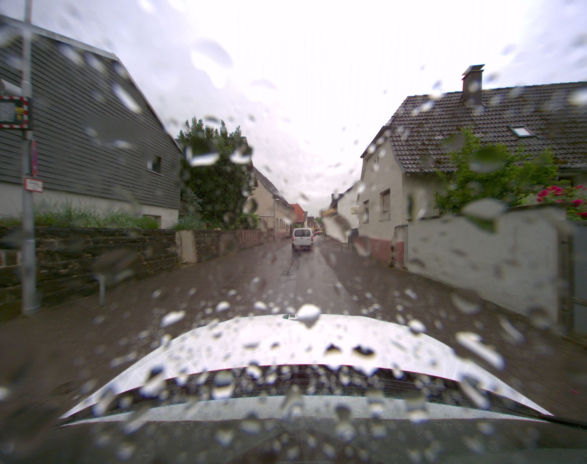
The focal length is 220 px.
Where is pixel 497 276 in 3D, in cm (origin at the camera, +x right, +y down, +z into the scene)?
(381, 86, 418)

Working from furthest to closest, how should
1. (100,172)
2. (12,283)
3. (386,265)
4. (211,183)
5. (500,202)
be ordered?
(211,183), (386,265), (100,172), (500,202), (12,283)

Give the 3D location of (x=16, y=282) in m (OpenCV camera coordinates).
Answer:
(-4.59, 0.83, 3.59)

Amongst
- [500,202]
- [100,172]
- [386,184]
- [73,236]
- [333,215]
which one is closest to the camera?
[73,236]

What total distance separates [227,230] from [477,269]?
38.5 feet

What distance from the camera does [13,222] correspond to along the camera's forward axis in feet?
14.2

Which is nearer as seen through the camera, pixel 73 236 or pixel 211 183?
pixel 73 236

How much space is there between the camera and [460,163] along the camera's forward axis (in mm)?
6498

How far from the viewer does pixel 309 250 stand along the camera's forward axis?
56.2 ft

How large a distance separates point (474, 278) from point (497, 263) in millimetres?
692

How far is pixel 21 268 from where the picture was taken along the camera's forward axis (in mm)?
3644

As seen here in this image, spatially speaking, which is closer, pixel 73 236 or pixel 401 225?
pixel 73 236

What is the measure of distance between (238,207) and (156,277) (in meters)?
7.57

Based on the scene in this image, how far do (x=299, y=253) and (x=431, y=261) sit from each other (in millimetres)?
12123

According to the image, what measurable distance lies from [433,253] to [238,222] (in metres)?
13.5

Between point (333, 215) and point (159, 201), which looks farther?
point (333, 215)

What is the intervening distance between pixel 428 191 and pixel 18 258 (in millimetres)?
10655

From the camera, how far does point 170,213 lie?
9932mm

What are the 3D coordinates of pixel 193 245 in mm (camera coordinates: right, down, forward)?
(-4488, 648, 9502)

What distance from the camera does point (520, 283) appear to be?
147 inches

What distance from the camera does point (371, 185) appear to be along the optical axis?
12.4 metres

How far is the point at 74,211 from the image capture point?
206 inches

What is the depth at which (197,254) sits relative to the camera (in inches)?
373
